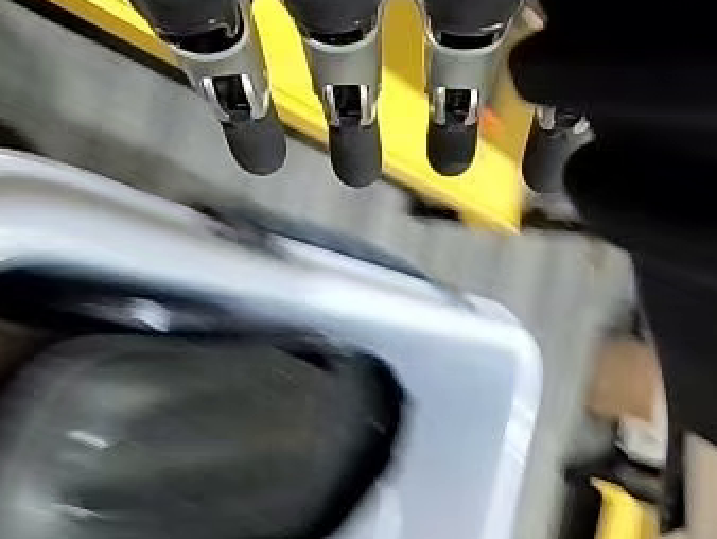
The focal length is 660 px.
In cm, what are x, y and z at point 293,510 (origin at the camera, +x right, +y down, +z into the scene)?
(-3.2, 12.1, 32.9)

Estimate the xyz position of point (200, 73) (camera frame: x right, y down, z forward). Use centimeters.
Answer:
(-3.2, -4.0, 13.9)

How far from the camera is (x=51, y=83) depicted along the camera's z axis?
1.905 feet

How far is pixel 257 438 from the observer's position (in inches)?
11.92

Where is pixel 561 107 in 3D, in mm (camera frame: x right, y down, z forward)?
(21, -17, 70)

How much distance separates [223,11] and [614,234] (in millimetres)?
77

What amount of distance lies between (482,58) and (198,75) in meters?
0.059

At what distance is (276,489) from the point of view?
0.318m

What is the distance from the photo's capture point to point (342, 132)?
17.9 cm

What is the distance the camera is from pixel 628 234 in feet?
0.219

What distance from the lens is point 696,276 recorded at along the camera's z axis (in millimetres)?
62

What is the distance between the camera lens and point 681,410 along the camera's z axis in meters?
0.074

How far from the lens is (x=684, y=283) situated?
2.55 inches

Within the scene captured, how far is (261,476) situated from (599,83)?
0.926 feet

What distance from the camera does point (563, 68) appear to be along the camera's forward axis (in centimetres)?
6.3
